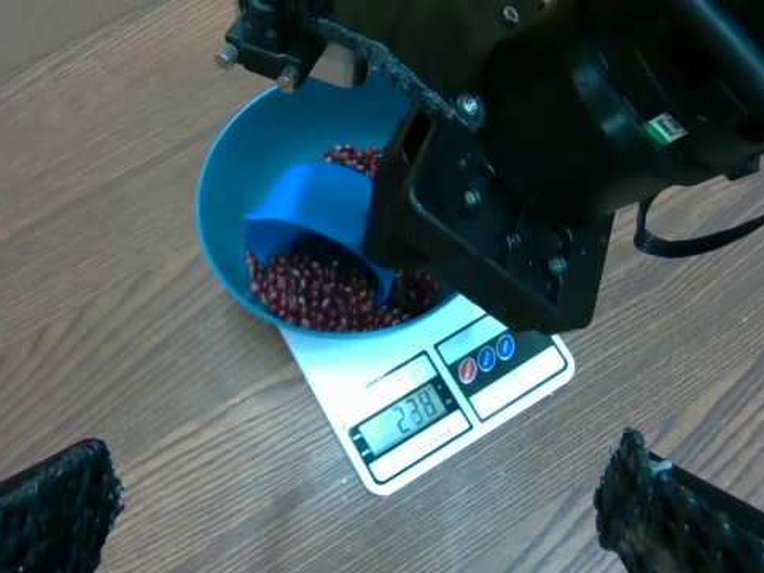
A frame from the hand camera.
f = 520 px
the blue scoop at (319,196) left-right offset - Left: 2.4 cm
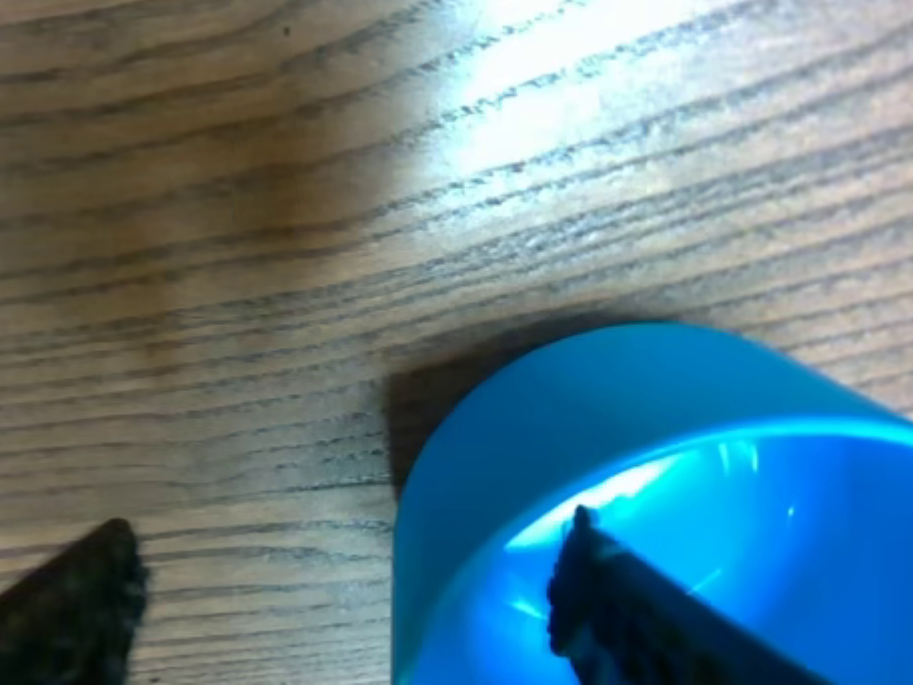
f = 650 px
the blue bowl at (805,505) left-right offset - Right: 8.3 cm
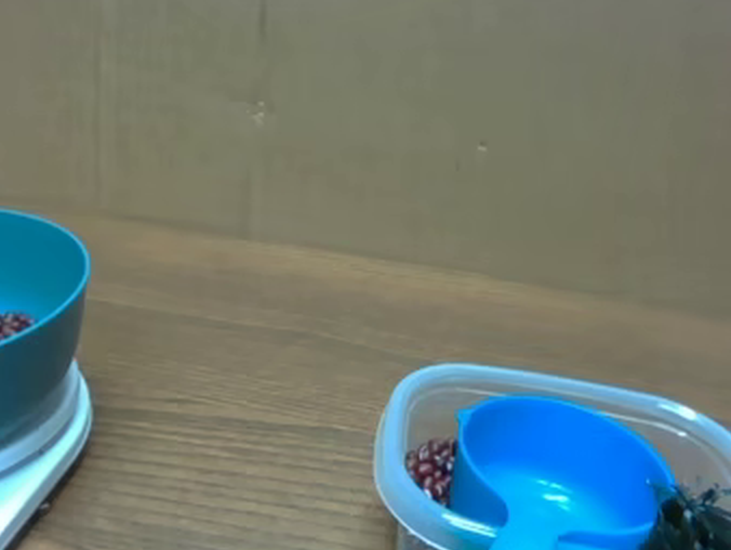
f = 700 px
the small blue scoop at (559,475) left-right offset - Right: 11.4 cm
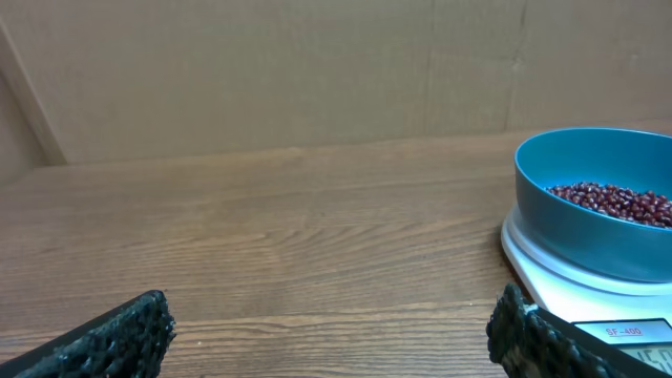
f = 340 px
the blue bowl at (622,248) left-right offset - Right: 19.3 cm
